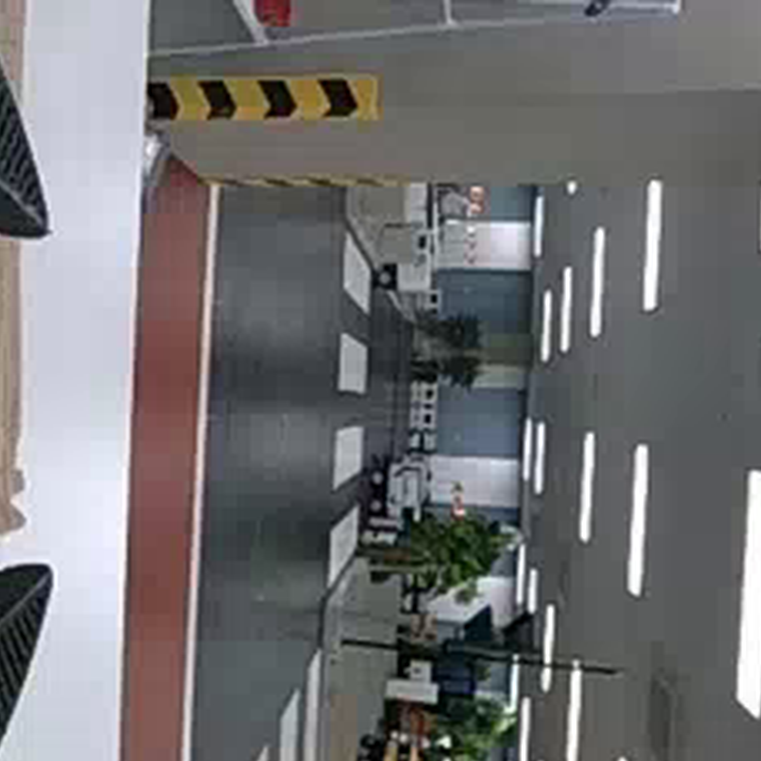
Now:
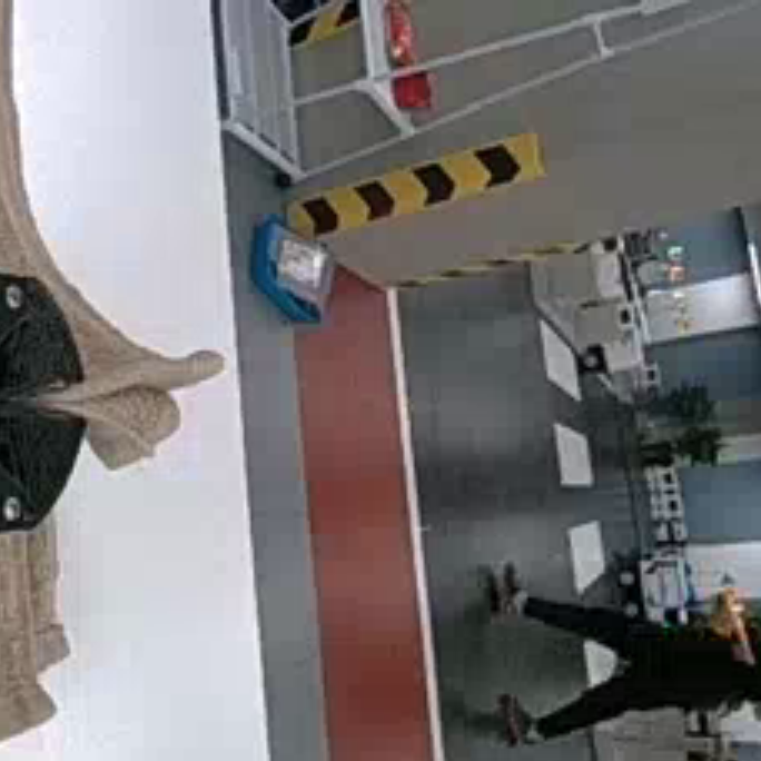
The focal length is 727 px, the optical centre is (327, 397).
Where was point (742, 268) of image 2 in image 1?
[528, 217]
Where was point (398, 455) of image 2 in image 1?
[197, 340]
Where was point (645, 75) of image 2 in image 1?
[479, 52]
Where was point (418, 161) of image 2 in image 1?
[266, 74]
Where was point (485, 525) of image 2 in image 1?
[264, 418]
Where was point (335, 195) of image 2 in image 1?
[179, 84]
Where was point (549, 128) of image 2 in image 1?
[389, 78]
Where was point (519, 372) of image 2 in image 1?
[318, 279]
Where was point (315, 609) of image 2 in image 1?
hidden
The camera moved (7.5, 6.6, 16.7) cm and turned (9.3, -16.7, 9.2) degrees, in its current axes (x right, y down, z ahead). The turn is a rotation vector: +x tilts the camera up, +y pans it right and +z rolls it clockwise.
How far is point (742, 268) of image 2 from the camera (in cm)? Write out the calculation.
Same point in image 1: (528, 217)
Lens distortion: small
Without the rotation = (528, 217) rotated by (-9.3, 16.7, -9.2) degrees = (745, 273)
Disparity in y = 273 - 268 = 5 px, too small to triangulate
Depth by eye ≈ 1116.8 cm
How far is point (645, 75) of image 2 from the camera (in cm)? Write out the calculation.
Same point in image 1: (479, 52)
Lens distortion: small
Without the rotation = (479, 52) rotated by (-9.3, 16.7, -9.2) degrees = (649, 125)
Disparity in y = 125 - 75 = 50 px
Pixels from centre = 125 - 397 = -272 px
Depth = (focal length · move down - pixels from centre · move ahead) / disparity = (727 · 6.6 - (-272) · 16.7) / 50 = (4798.2 - (-4542.4)) / 50 = 9340.6 / 50 = 186.8 cm
